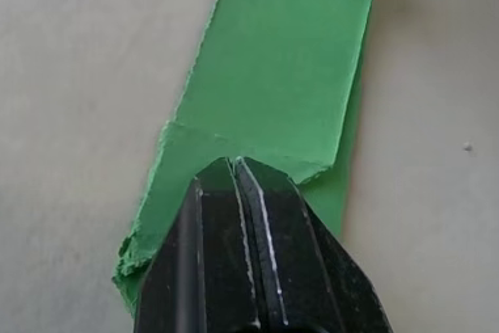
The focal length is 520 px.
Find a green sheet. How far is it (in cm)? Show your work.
Location: (270, 96)
Edge pixels: (186, 86), (351, 145)
Size in pixels = √((351 - 186)² + (145 - 86)²) = 175 px
Physical size ≈ 3.9 cm
Depth = focal length × physical size / size in pixels = 520 × 3.9 / 175 = 11.6 cm
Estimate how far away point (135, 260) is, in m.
0.095
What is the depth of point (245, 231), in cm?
7.1
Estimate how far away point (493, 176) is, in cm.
11.3
